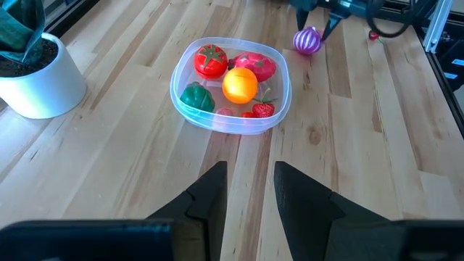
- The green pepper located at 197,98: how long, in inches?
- around 1.8 in
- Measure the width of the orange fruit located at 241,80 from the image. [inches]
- around 1.9 in
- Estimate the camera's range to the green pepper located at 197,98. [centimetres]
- around 31.5 cm
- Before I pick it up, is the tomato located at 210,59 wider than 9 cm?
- no
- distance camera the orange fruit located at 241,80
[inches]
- around 12.9 in
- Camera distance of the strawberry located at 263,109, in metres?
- around 0.325 m
